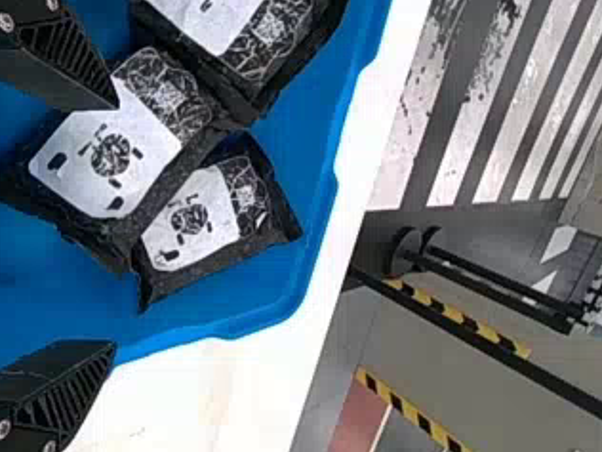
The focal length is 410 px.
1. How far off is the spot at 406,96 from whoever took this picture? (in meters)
About 1.905 meters.
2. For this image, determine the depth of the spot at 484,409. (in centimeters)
It's roughly 220.8 centimeters from the lens.
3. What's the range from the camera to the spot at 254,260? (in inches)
Roughly 13.2 inches.
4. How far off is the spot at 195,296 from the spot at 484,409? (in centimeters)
Estimated: 235.2 centimeters.
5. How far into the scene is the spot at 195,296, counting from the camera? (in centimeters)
The depth is 29.1 centimeters.
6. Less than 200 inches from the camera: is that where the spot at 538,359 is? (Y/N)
Y
